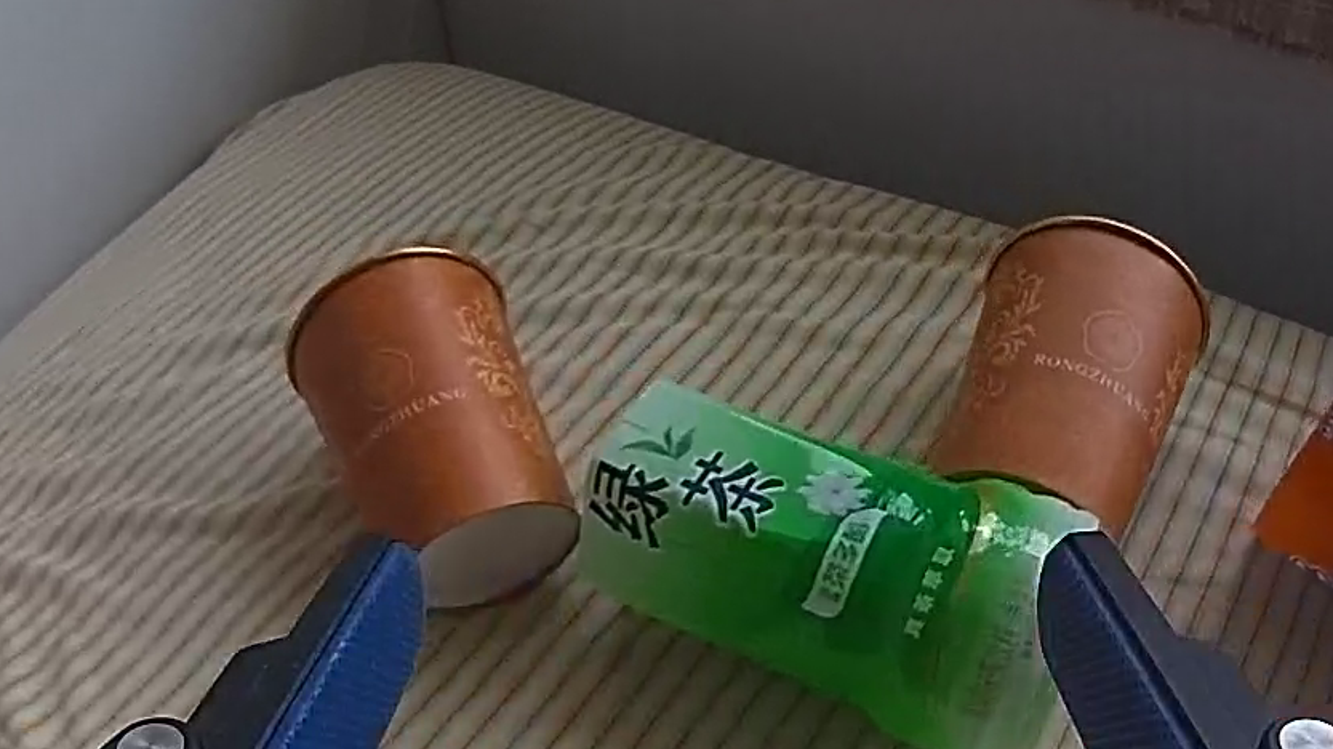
If the photo were cut vertically halfway between the orange paper cup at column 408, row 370 and the green bottle at column 879, row 580, would the orange paper cup be on the right or left piece?
left

Moving the center of a region of interest from the green bottle at column 879, row 580 over to the orange paper cup, is the horizontal move to the right or left?
left

